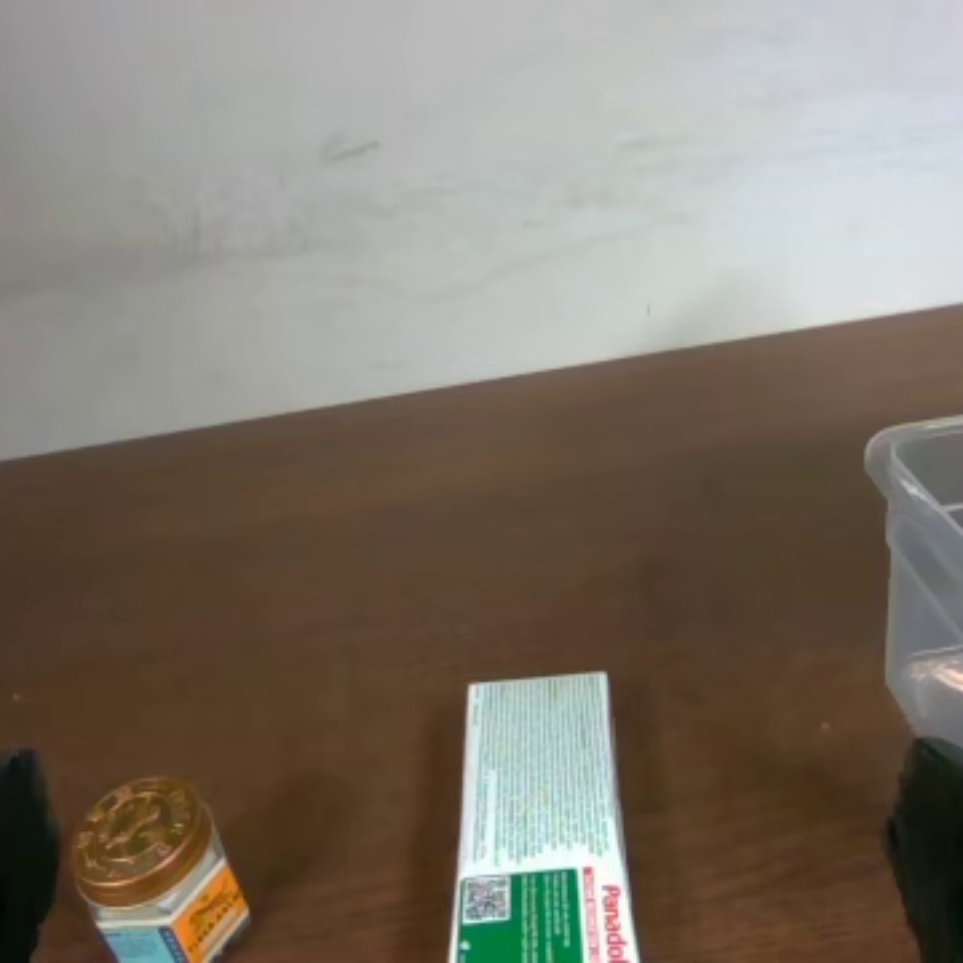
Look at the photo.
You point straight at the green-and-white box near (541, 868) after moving 18 mm right and 135 mm down.
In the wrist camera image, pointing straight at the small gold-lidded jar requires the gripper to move down.
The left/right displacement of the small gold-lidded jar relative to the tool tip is 90 mm left.
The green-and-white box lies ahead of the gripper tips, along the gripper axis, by 103 mm.
